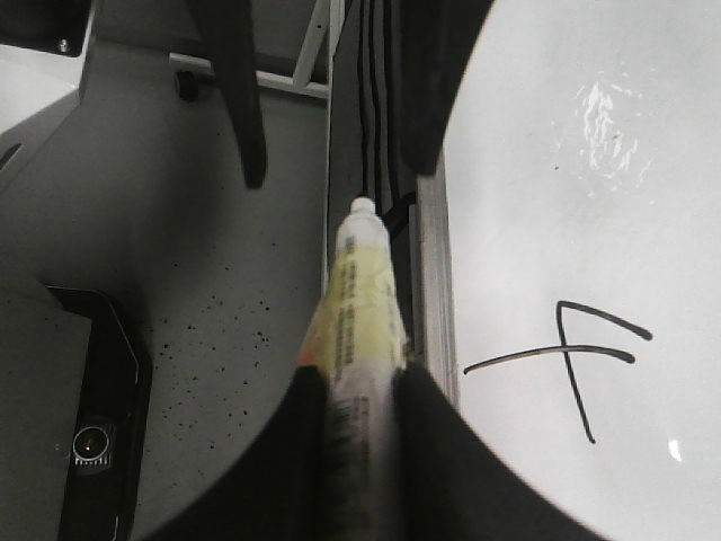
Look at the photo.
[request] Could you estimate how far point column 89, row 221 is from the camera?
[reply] 44.4 inches
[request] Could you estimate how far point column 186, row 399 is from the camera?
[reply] 41.3 inches
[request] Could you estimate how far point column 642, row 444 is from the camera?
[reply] 10.2 inches
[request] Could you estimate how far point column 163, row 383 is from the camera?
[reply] 41.3 inches
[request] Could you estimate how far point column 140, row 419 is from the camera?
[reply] 38.4 inches
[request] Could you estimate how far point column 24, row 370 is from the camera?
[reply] 26.2 inches
